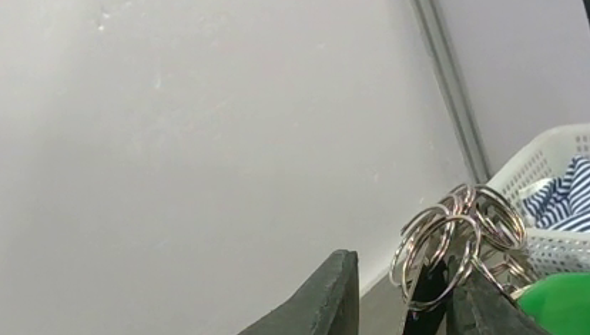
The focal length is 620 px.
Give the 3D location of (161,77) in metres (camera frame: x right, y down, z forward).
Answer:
(-0.145, -0.100, 0.738)

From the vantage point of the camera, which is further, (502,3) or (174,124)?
(502,3)

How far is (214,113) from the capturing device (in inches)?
30.50

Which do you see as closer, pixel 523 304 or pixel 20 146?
pixel 523 304

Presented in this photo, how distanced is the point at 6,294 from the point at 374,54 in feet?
1.795

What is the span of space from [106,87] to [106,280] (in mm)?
208

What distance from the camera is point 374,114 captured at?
2.974 feet

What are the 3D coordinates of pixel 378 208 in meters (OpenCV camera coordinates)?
(0.127, 0.062, 0.919)

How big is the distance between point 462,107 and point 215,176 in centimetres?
43.2

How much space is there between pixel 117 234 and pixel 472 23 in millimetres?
569

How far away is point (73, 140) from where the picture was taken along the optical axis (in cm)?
69.2

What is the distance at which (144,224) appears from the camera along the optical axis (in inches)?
28.90

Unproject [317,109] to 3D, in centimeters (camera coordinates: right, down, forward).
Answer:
(3.4, -7.9, 85.3)

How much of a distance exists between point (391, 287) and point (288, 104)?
28.7 centimetres

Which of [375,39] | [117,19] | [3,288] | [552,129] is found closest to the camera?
[3,288]

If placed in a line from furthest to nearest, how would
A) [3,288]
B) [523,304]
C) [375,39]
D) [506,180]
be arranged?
[375,39]
[506,180]
[3,288]
[523,304]

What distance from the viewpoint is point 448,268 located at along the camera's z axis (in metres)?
0.131

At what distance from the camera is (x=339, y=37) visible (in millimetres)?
866

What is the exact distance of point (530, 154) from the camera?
0.808 meters

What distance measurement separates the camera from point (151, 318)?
0.743 m

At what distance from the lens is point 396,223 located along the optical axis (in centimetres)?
94.1

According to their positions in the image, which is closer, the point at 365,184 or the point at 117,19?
the point at 117,19

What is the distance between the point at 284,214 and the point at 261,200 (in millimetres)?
39
